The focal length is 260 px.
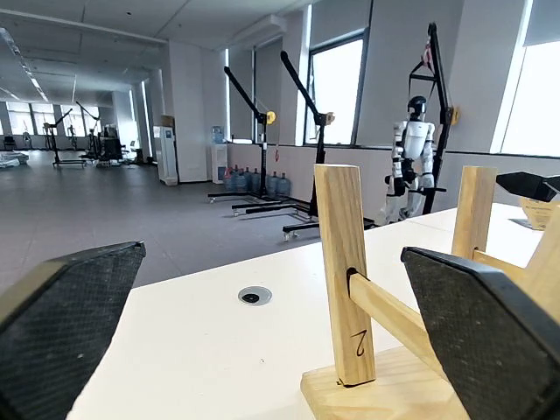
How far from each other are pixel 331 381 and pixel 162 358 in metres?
0.199

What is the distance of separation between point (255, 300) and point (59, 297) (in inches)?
15.32

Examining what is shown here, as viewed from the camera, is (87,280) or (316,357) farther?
(316,357)

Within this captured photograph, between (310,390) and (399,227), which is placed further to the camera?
(399,227)

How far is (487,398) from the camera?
0.057m

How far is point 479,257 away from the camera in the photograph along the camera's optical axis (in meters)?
0.206

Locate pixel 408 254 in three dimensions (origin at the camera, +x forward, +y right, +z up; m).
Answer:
(0.092, 0.044, -0.009)

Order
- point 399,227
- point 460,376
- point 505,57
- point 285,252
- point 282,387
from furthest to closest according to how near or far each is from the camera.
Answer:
point 505,57 → point 399,227 → point 285,252 → point 282,387 → point 460,376

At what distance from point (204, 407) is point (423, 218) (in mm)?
944

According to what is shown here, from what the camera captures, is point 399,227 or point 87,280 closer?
point 87,280

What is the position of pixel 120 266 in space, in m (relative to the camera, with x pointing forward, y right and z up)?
(0.082, -0.049, -0.011)

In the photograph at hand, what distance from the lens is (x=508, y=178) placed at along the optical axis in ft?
1.080

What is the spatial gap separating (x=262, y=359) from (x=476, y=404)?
29.2cm

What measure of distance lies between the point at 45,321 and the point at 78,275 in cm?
1.3

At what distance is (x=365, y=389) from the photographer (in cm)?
20.6

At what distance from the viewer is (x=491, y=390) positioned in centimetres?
5.6

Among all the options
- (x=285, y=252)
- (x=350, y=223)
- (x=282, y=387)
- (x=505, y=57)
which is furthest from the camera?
(x=505, y=57)

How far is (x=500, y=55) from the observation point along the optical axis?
6.572 ft

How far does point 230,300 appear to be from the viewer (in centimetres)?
43.3

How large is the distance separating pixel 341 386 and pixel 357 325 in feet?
0.210

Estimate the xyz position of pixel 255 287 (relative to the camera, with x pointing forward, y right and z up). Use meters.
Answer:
(0.472, -0.044, -0.103)

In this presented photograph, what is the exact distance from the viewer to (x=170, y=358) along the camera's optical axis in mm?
317

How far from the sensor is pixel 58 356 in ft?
0.185
